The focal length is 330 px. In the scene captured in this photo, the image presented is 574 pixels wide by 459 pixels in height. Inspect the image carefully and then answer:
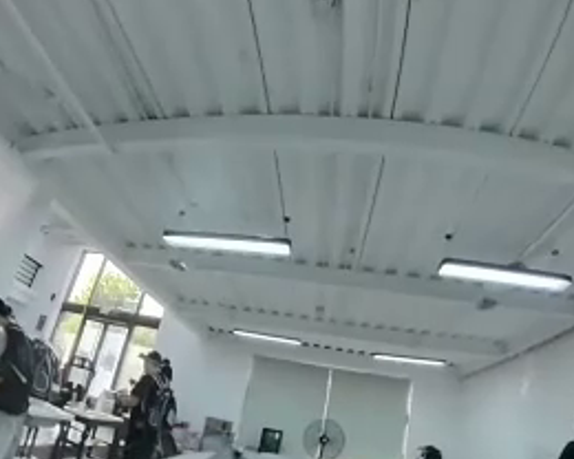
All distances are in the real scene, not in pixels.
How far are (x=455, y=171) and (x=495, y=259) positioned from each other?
1.266 metres

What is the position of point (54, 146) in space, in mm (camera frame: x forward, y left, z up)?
(2173, 1702, 686)

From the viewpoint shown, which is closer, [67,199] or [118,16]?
[118,16]

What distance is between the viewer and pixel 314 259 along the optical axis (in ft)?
11.397

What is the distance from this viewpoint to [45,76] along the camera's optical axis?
6.021 ft

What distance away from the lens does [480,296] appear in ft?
10.691

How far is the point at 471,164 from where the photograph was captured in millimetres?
1814

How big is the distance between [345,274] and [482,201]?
1580mm

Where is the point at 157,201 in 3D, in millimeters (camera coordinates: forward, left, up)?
(2986, 1185, 281)

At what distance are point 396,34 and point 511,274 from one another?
1.976m

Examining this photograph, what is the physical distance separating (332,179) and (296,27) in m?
1.105

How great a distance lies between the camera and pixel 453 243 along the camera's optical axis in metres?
2.809

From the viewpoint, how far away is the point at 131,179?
2736mm

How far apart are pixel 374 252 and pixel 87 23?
110.95 inches

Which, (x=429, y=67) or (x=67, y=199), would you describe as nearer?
(x=429, y=67)

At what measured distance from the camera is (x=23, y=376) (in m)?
1.568

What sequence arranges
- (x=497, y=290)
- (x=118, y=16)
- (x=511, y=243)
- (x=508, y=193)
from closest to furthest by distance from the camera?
(x=118, y=16)
(x=508, y=193)
(x=511, y=243)
(x=497, y=290)

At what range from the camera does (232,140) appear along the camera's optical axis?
1.952 metres

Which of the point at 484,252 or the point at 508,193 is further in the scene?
the point at 484,252

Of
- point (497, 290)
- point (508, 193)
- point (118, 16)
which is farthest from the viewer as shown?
point (497, 290)

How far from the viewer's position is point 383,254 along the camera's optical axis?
3181mm

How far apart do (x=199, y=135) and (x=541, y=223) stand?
256.0 cm

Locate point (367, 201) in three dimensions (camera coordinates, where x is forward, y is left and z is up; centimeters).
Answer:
(256.6, -60.9, 21.6)
